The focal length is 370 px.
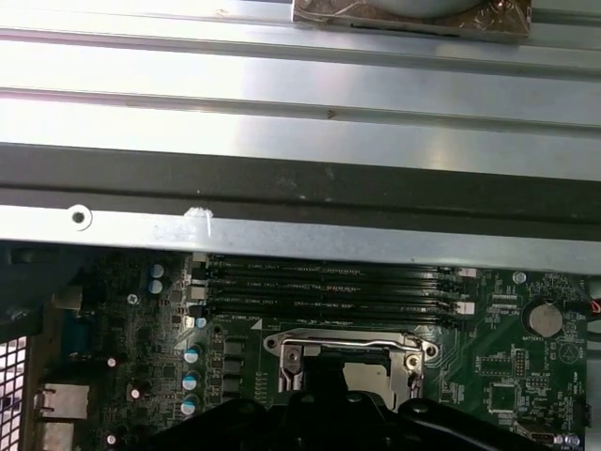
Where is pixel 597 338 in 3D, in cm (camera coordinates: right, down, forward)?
(19.3, 7.0, 23.7)

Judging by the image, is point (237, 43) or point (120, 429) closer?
point (120, 429)

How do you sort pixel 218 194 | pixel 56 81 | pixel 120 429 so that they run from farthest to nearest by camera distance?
pixel 56 81 → pixel 120 429 → pixel 218 194

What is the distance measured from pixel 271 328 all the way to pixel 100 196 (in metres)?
0.16

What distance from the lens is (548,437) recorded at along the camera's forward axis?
0.21 metres

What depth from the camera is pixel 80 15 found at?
24.6 cm

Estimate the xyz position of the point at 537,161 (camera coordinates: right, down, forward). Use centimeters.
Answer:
(16.1, -4.6, 24.9)

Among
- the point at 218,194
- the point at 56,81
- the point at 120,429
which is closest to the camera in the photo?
the point at 218,194

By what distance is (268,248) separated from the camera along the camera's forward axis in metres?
0.07

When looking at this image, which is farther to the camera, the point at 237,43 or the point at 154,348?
the point at 237,43

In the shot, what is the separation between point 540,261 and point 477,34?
0.23 m

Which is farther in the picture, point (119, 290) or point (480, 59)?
point (480, 59)

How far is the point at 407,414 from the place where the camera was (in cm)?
10.7

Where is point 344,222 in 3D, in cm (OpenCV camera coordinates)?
(0.9, -0.1, 7.2)

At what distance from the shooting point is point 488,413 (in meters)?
0.22

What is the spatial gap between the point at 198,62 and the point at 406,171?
22.1 centimetres

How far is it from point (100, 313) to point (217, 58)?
0.18 metres

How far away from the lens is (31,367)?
180mm

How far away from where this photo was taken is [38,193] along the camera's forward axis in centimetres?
7.1

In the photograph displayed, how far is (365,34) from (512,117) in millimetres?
115

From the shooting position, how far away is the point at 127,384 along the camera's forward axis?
211mm

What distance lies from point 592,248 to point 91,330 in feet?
0.76

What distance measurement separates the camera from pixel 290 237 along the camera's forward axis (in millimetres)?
72
